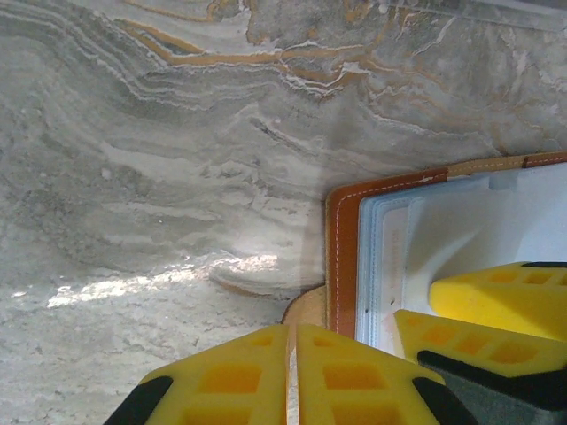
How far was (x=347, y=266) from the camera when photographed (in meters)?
0.14

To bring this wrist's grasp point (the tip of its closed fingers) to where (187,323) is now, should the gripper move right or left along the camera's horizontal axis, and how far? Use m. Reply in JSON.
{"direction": "left", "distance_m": 0.037}

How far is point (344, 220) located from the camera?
13.0 cm

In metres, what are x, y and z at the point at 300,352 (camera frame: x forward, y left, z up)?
(0.073, -0.003, -0.029)

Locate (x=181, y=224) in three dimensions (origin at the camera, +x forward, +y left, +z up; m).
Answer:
(0.110, 0.034, -0.004)

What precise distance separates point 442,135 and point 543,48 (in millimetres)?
62

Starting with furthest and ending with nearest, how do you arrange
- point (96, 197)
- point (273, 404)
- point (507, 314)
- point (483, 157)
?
1. point (483, 157)
2. point (507, 314)
3. point (96, 197)
4. point (273, 404)

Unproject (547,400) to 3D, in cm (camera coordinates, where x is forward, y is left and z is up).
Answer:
(7.5, -5.6, -4.1)

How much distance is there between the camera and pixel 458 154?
0.492 feet

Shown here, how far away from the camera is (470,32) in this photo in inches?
5.18

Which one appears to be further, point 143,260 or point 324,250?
point 324,250

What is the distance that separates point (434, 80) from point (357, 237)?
67 millimetres

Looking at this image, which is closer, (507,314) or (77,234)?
(77,234)

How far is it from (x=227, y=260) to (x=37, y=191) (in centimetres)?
5.9

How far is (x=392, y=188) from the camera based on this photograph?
0.450ft

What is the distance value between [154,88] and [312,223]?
6.9 cm

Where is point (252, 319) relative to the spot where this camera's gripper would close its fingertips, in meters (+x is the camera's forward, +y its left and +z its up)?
(0.041, 0.015, -0.006)

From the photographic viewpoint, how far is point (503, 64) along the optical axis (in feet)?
0.47

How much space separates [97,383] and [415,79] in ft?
0.51

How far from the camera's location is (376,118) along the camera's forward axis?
0.13 meters

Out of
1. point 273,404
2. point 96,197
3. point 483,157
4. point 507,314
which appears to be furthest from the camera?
point 483,157

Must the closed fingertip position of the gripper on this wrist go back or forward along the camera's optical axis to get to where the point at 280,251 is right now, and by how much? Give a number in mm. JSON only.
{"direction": "forward", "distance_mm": 36}

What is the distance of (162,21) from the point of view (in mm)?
90

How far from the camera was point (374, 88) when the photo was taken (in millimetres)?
123

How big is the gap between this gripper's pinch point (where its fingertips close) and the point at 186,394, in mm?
40

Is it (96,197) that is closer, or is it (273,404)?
(273,404)

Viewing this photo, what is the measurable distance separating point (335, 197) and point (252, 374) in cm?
7.4
